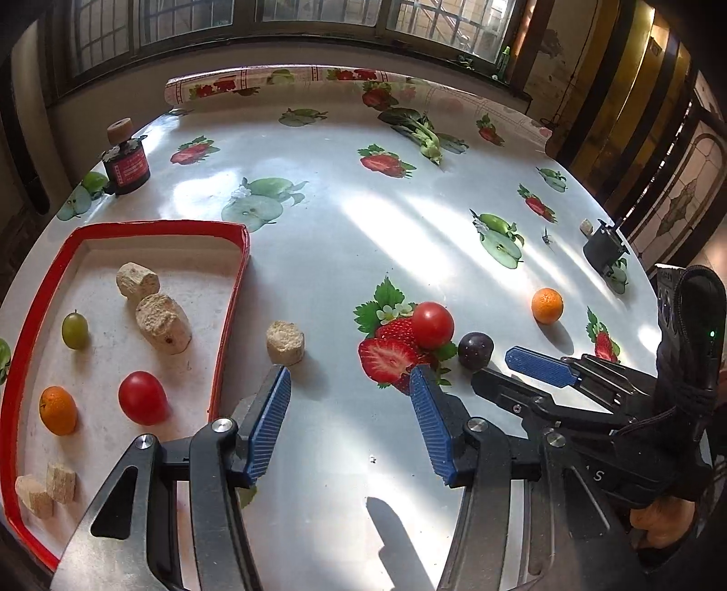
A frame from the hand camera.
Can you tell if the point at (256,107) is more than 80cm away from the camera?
No.

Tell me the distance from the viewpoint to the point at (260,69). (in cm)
Approx. 34.4cm.

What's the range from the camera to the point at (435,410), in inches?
Approx. 3.3in.

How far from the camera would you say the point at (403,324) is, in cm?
Approx. 20.4cm.

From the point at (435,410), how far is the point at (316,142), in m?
Approx. 0.372m.

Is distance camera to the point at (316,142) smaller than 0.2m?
No.

